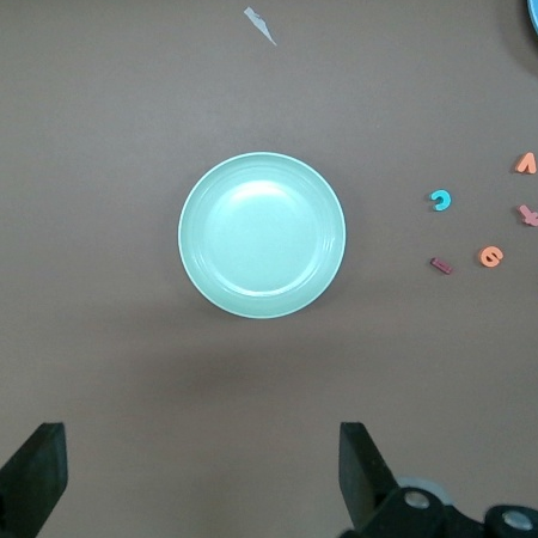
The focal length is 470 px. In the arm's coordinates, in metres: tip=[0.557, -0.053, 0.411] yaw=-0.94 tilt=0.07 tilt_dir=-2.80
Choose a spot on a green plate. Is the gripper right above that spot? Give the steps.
Green plate: at (262, 228)
Spot straight below the gripper: (231, 258)
Gap right in the picture ≈ 0.038 m
Gap up in the picture ≈ 0.035 m
Picture right, in the arm's axes = (cos(yaw), sin(yaw)) = (cos(-0.94), sin(-0.94)) = (0.590, -0.808)
Picture up, in the arm's axes = (-sin(yaw), cos(yaw)) = (0.808, 0.590)
Move = gap right * picture right + gap up * picture up = 0.038 * (0.590, -0.808) + 0.035 * (0.808, 0.590) = (0.051, -0.010) m
New position = tip + move = (0.557, -0.053) + (0.051, -0.010) = (0.608, -0.063) m
Distance to move = sqrt(0.051^2 + (-0.010)^2) = 0.052 m
Lined up (within 0.02 m)? 0.052 >= 0.02, so no
